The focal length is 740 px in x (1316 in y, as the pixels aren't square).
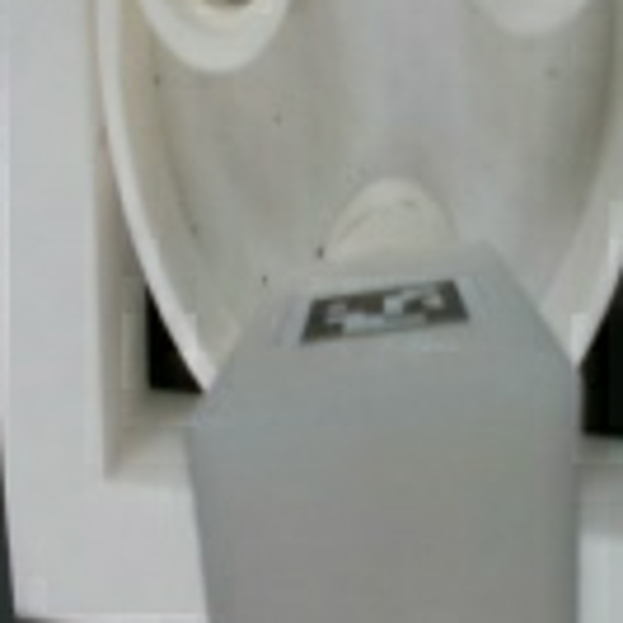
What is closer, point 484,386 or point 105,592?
point 484,386

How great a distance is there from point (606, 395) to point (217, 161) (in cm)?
9.6

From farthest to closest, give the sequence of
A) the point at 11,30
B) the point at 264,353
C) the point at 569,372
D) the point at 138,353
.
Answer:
the point at 138,353 → the point at 11,30 → the point at 264,353 → the point at 569,372

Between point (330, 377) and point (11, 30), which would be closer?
point (330, 377)

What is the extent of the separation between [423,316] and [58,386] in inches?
3.63

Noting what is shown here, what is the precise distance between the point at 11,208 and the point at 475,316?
0.329 ft

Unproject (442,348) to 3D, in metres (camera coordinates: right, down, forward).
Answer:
(0.014, 0.002, 0.076)

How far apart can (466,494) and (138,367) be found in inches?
4.72

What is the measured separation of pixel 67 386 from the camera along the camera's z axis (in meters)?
0.155

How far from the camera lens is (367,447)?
0.223ft

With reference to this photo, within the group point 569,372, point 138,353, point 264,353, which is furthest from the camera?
point 138,353

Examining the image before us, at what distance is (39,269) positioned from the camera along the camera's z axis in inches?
5.96

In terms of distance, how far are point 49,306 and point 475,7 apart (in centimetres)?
9.2

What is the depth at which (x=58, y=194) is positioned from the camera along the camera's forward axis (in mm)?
149

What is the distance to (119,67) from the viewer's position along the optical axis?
0.478 ft

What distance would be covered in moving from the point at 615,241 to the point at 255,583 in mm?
93

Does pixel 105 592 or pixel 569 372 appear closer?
pixel 569 372

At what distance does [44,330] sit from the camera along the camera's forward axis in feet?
0.504

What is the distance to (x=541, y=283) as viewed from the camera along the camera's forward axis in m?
0.154

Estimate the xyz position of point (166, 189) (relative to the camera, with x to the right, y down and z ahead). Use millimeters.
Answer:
(-30, -14, 158)

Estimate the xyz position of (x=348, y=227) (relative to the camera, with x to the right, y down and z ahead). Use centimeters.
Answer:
(0.8, -1.0, 15.9)

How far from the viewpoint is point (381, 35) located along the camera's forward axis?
155 mm

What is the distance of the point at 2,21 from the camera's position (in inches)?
5.65
